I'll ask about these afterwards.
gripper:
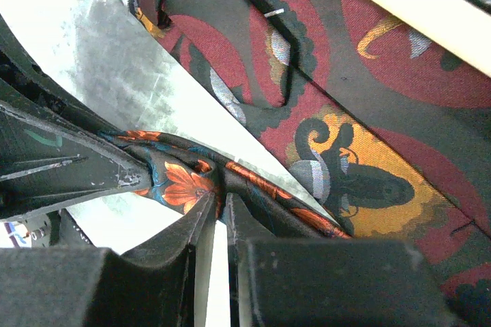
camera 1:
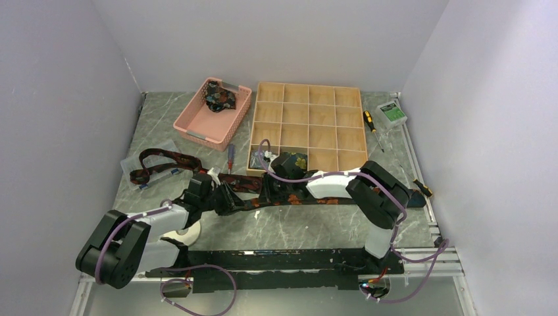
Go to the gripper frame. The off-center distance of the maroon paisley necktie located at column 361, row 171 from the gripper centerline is 5.4 centimeters to the right.
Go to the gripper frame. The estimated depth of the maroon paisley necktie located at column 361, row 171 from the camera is 11.0 centimeters.
